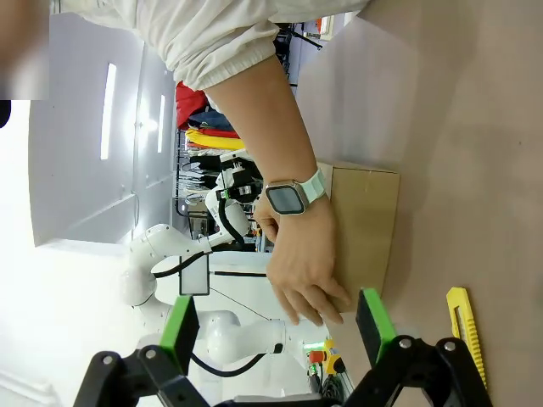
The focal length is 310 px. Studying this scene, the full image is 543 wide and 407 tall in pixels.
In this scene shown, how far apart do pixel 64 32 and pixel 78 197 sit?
1.540m

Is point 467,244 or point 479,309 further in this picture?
point 467,244

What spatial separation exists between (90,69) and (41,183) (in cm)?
128.2

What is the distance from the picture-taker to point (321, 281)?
34.9cm

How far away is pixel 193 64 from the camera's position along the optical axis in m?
0.308

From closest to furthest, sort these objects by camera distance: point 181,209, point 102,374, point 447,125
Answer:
1. point 102,374
2. point 447,125
3. point 181,209

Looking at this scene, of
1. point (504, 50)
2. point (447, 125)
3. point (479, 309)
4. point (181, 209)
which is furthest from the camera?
point (181, 209)

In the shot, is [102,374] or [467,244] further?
[467,244]

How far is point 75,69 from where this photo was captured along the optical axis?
214.7 cm

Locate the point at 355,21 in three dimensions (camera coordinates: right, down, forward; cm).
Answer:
(14.9, -33.5, 46.0)

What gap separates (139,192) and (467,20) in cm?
472.3

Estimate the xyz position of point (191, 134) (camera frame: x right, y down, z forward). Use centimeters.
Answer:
(-52.9, -49.5, 191.9)

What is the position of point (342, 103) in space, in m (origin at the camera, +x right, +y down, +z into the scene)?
(0.133, -0.201, 0.548)

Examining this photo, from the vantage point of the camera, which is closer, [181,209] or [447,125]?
[447,125]

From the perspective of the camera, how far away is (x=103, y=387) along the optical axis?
7.6 cm

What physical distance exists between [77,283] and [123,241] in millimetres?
2102

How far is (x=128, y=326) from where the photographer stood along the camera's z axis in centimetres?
184.5

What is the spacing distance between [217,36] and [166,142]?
5.850 metres

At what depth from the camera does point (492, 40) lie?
16.8 cm

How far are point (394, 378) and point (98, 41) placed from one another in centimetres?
344.9

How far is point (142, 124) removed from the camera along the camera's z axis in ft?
13.738

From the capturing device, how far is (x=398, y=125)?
33.9 cm

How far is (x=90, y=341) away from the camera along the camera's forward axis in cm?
184.4
